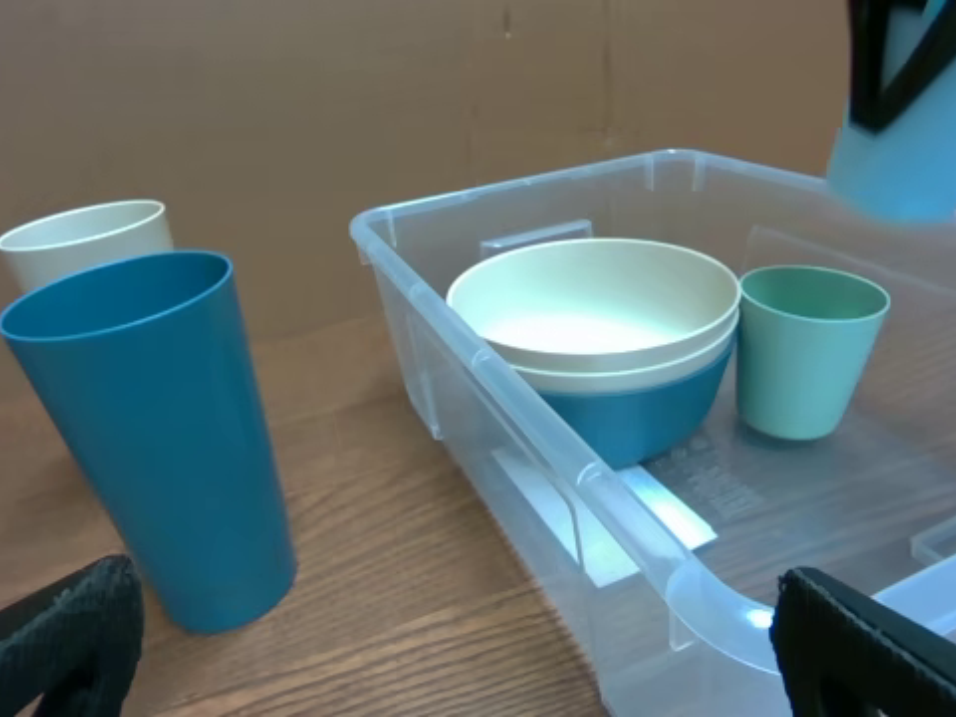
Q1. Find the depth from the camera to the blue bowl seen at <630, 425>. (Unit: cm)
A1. around 34.0 cm

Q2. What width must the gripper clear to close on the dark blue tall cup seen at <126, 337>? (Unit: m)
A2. around 0.076 m

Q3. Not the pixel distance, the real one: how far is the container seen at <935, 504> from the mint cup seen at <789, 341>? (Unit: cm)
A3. around 11.1 cm

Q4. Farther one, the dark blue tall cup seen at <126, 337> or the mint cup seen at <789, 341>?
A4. the mint cup

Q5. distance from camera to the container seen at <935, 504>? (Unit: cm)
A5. around 33.1 cm

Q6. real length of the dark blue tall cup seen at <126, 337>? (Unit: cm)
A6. around 17.9 cm

